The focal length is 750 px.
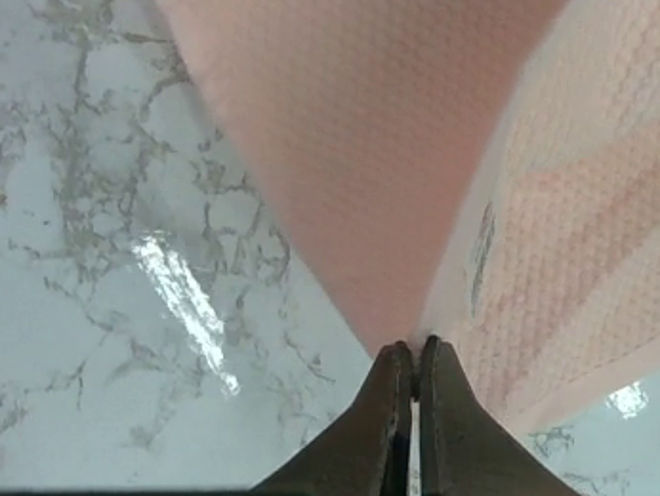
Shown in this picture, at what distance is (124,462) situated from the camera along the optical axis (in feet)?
0.864

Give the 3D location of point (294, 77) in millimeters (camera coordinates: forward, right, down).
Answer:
(242, -11, -54)

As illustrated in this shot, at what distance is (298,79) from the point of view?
0.242 m

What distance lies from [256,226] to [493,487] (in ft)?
0.607

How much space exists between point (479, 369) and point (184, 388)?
102 mm

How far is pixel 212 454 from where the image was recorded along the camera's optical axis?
26.5 centimetres

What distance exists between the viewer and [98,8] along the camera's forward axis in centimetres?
24.2

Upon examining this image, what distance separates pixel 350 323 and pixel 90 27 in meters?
0.125

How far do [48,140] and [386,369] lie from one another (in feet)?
0.544

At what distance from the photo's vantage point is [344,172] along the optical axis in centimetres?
24.7

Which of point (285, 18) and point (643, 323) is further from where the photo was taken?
point (643, 323)

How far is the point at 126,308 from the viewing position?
25.6 centimetres

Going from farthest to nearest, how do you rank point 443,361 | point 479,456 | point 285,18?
point 285,18
point 443,361
point 479,456

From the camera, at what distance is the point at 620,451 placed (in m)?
0.273

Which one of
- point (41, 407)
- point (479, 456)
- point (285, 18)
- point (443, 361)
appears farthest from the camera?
point (41, 407)

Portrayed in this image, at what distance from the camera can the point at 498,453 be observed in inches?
3.45

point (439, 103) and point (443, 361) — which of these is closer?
point (443, 361)

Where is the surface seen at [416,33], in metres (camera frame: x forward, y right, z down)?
(0.240, 0.028, -0.069)

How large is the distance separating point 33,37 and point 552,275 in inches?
7.26

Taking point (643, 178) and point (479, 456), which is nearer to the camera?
point (479, 456)

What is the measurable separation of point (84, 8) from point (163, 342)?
4.26 inches

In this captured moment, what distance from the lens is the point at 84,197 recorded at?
25.0 centimetres

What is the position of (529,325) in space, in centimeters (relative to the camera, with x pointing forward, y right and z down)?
(25.8, 7.1, 2.7)
